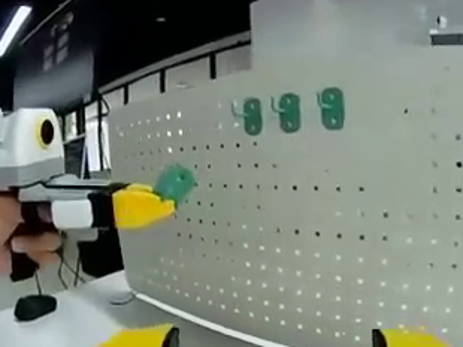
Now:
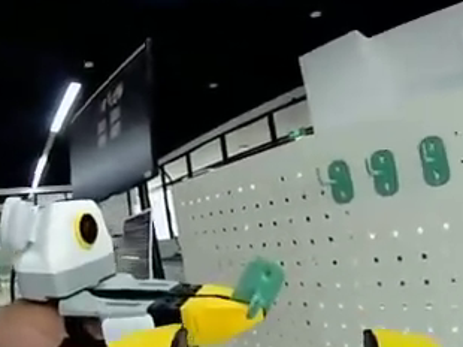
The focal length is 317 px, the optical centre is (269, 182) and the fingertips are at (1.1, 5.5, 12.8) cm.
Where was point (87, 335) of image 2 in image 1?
[38, 219]
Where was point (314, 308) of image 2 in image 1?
[221, 228]
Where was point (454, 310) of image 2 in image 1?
[340, 241]
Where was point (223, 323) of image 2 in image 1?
[142, 207]
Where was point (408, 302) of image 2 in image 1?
[301, 230]
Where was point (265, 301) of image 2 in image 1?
[176, 196]
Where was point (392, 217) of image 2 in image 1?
[292, 153]
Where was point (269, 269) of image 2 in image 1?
[184, 174]
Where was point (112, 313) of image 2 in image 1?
[61, 196]
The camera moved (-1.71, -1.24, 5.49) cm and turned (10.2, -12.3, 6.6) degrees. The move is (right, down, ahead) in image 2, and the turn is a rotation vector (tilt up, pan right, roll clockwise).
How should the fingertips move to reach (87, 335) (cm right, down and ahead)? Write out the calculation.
In image 1: (38, 219)
Lens distortion: too large to triangulate
Depth by eye ≈ 16.4 cm
Right of the camera ≈ -11.9 cm
Down from the camera ≈ 10.0 cm
From the fingertips = (right, down, depth) - fingertips = (-11.9, 10.0, 16.4) - (1.1, 5.5, 12.8) = (-13.0, 4.5, 3.6) cm
Would the fingertips close on that exact spot? no
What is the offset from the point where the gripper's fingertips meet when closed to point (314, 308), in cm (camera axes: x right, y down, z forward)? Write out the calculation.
In image 1: (221, 228)
Lens distortion: too large to triangulate
Depth by eye ≈ 35.5 cm
Right of the camera ≈ 5.4 cm
Down from the camera ≈ 15.2 cm
From the fingertips = (right, down, depth) - fingertips = (5.4, 15.2, 35.5) - (1.1, 5.5, 12.8) = (4.3, 9.7, 22.7) cm
Would the fingertips close on that exact spot? no
